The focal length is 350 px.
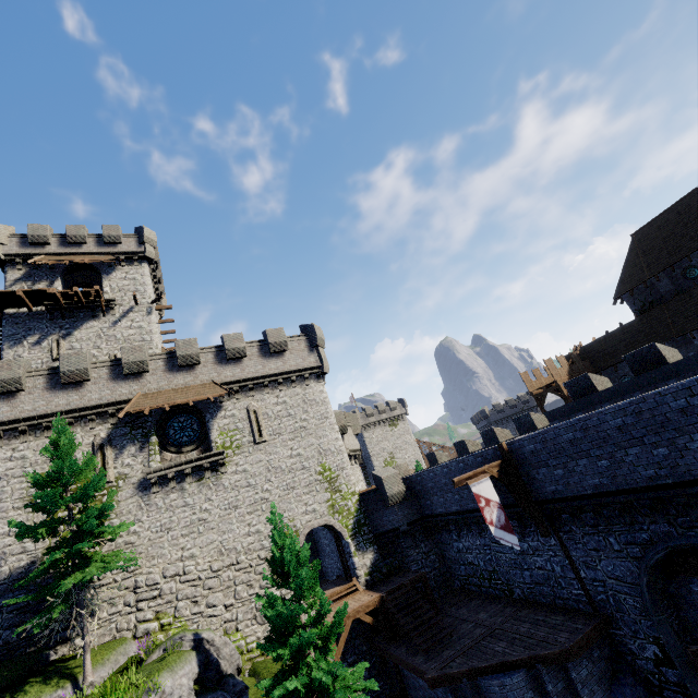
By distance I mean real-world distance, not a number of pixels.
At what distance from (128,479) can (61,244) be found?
22.3 m

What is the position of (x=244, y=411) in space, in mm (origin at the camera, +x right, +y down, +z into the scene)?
(-6906, 4158, 23141)

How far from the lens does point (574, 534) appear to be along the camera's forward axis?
1416 cm

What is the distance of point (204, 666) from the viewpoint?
1334 cm

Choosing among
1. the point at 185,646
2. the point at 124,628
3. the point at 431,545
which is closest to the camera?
the point at 185,646

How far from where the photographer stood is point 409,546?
2159 centimetres

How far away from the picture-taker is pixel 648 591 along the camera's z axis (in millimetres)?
11859

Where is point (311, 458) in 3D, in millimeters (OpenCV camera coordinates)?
(-2500, 7282, 23188)

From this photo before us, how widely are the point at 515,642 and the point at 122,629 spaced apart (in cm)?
1708

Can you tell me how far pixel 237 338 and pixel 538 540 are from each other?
20.7m

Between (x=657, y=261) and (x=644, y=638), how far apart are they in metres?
33.1

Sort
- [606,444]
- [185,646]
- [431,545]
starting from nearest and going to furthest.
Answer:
1. [606,444]
2. [185,646]
3. [431,545]

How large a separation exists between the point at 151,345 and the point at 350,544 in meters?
21.6

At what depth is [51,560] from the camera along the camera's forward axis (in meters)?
13.0

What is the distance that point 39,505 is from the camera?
46.1 ft

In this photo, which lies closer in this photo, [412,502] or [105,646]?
[105,646]

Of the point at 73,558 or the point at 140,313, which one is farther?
the point at 140,313

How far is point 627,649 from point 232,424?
69.4 feet

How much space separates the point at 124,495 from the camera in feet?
61.9

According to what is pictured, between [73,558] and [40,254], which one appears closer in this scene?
[73,558]

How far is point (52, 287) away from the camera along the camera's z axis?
27.9m

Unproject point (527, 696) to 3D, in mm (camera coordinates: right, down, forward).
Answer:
(6239, 12154, 12211)

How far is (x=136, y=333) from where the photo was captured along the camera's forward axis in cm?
2850
